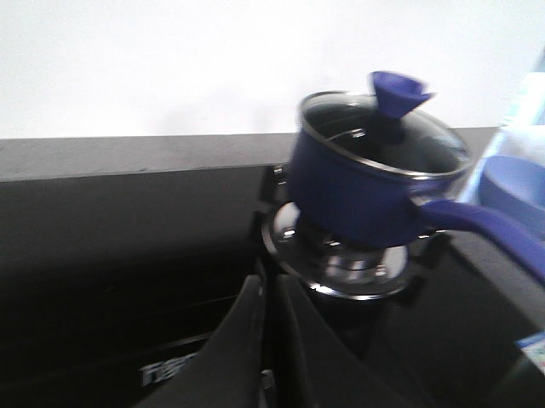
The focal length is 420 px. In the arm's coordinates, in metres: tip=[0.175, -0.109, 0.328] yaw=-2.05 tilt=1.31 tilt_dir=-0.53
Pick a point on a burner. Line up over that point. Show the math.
Burner: pixel (339, 268)
Spot straight below the gripper: below the picture
Offset right in the picture ≈ 0.112 m
Offset up in the picture ≈ 0.220 m
Picture right, in the arm's axes = (cos(yaw), sin(yaw)) = (cos(-2.05), sin(-2.05)) = (-0.461, -0.887)
Picture up, in the arm's axes = (-sin(yaw), cos(yaw)) = (0.887, -0.461)
Move = offset right · picture right + offset up · picture up = 0.112 · (-0.461, -0.887) + 0.220 · (0.887, -0.461) = (0.144, -0.201) m
Target = tip + move = (0.175, -0.109) + (0.144, -0.201) = (0.319, -0.310) m
Length of the move = √(0.144² + (-0.201)²) = 0.247 m
Lined up before the move (within 0.02 m)? 0.247 ≥ 0.02, so no
